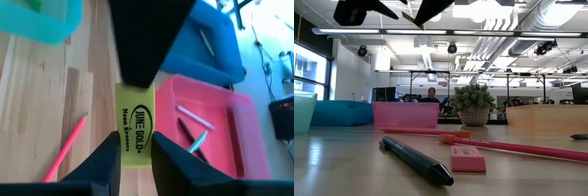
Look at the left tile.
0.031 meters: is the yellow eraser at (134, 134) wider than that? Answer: Nope.
